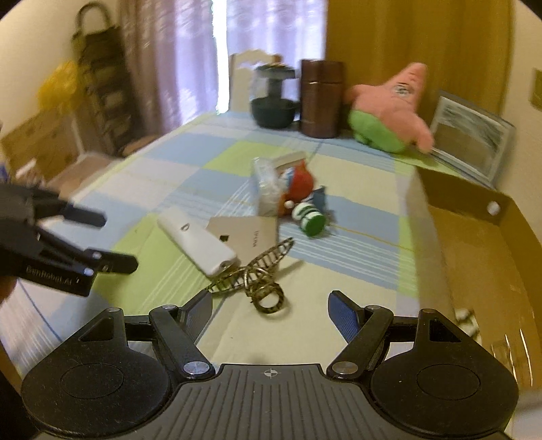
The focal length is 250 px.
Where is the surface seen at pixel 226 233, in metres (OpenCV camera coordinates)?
(-0.053, -0.001, 0.303)

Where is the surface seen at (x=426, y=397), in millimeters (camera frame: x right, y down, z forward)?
(36, 37, 40)

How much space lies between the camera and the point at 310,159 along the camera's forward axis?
0.475 m

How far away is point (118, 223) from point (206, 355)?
0.796ft

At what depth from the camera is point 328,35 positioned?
0.476 meters

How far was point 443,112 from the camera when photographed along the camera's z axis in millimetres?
455

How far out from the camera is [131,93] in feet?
5.602

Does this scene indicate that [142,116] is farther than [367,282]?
Yes

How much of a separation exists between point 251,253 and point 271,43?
145.1 centimetres

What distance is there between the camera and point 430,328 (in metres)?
0.074

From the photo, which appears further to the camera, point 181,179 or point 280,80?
point 280,80

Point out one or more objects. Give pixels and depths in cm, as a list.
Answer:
- tan card (246,233): 30.2 cm
- green-and-white spool (309,219): 29.5 cm
- white remote (196,240): 27.9 cm
- blue floss box (268,186): 30.7 cm
- open cardboard box (457,196): 33.2 cm

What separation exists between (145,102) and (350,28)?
6.120ft

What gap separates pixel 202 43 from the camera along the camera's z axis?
4.194 feet

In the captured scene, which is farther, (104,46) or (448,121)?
(104,46)

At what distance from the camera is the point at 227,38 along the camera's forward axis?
4.016 ft

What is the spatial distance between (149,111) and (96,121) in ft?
1.515

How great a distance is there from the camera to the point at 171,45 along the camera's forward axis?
52.47 inches
